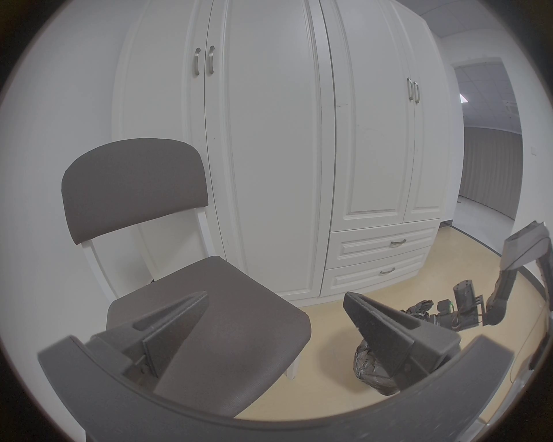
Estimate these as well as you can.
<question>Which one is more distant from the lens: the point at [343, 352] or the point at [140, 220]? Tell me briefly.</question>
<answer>It would be the point at [343, 352].</answer>
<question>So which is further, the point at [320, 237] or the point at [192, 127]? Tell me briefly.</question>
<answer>The more distant is the point at [320, 237].</answer>
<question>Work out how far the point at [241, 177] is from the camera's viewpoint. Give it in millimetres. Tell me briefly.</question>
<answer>443 mm from the camera.</answer>
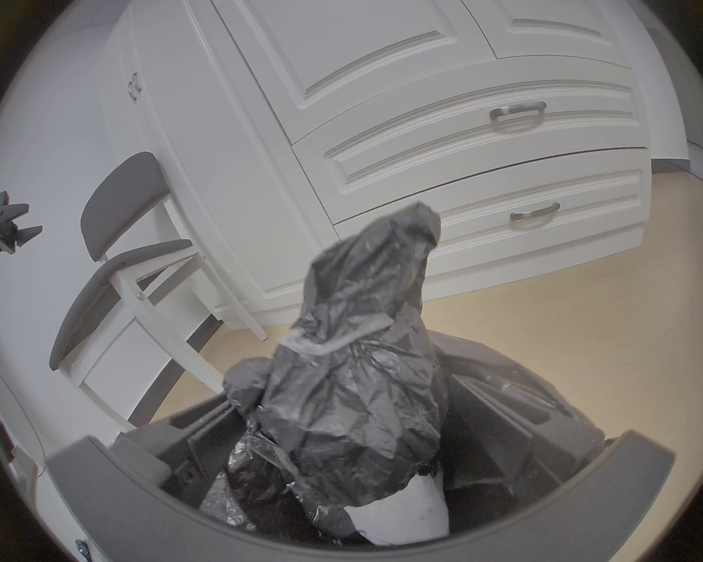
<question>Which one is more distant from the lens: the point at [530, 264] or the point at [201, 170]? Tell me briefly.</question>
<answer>It would be the point at [201, 170].</answer>
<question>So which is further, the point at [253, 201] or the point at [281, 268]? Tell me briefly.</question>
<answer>The more distant is the point at [281, 268].</answer>
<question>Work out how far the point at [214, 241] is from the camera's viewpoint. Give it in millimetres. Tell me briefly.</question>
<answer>538 mm from the camera.</answer>
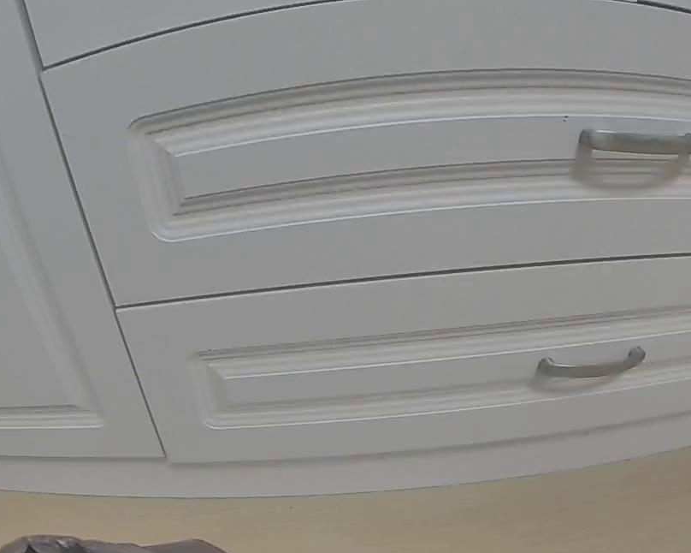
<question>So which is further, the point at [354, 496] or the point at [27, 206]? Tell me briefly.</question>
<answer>The more distant is the point at [354, 496].</answer>
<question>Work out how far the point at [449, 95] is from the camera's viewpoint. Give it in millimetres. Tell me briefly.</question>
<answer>285 mm from the camera.</answer>
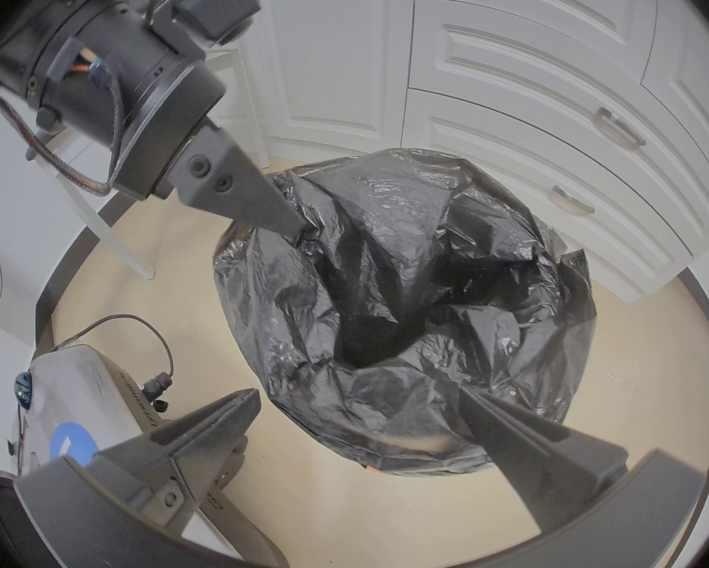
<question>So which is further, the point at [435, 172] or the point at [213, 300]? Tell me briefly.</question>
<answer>The more distant is the point at [213, 300].</answer>
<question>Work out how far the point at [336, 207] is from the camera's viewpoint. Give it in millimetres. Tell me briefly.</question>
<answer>149 mm from the camera.</answer>
